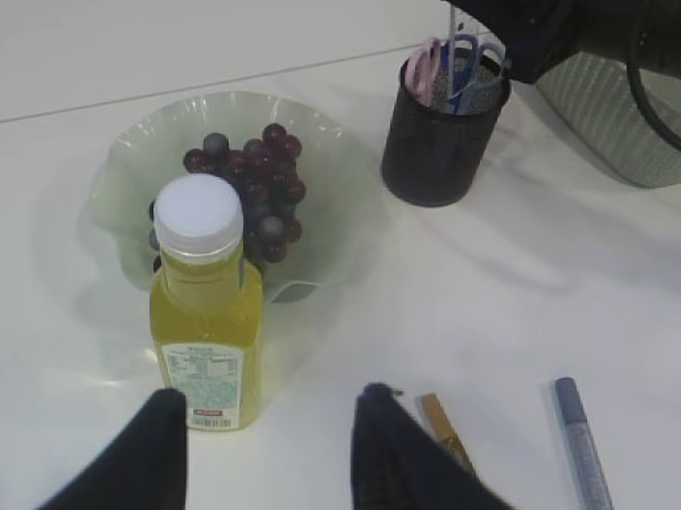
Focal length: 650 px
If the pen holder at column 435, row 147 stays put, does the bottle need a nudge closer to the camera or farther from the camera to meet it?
farther
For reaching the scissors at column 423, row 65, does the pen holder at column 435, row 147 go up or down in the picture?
up
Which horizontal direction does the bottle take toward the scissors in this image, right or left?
right
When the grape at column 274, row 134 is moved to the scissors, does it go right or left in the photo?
right
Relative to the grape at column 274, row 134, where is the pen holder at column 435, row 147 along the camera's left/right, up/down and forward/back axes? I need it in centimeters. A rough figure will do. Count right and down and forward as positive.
+13, +0, +3
